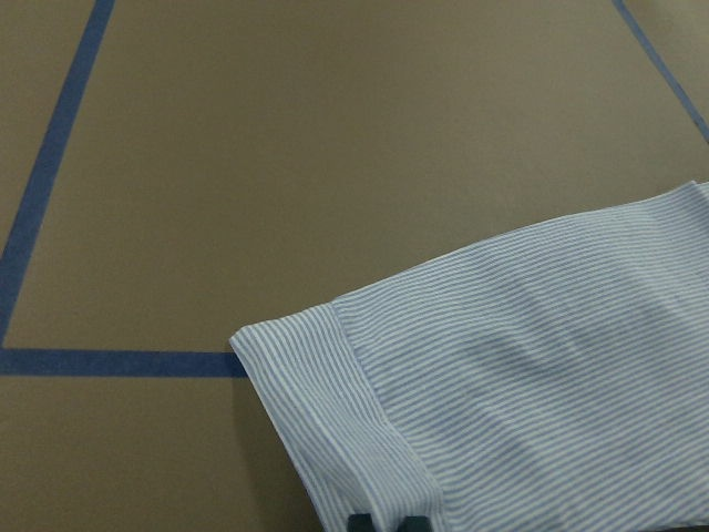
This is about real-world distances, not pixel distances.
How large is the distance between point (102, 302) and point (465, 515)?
15.0 cm

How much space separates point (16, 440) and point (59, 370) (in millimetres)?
24

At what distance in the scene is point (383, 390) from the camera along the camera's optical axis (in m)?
0.192

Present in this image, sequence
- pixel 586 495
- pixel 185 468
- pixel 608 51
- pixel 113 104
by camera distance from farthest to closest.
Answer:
pixel 608 51, pixel 113 104, pixel 586 495, pixel 185 468

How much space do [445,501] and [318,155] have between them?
166mm

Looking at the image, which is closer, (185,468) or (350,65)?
(185,468)

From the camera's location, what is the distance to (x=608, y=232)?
27.0cm

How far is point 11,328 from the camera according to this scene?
0.584ft

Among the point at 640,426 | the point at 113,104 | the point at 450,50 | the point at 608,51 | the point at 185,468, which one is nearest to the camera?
the point at 185,468

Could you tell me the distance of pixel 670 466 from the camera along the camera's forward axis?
20.1 centimetres

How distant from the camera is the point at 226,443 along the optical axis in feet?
0.566

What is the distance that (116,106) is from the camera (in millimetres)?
246

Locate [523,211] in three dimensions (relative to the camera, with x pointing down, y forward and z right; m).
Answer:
(-0.030, 0.268, 0.087)

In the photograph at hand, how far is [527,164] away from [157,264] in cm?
20.3

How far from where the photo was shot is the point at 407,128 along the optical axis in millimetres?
284

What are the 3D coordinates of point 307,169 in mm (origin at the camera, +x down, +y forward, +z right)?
(-49, 251, -23)

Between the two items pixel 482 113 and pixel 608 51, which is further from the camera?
pixel 608 51

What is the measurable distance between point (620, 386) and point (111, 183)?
23.4 cm

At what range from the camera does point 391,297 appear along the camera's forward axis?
0.711 ft

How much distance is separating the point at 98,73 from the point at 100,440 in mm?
184

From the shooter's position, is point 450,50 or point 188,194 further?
point 450,50

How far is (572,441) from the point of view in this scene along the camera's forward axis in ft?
0.647

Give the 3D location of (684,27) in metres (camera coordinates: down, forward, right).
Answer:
(-0.207, 0.438, 0.282)
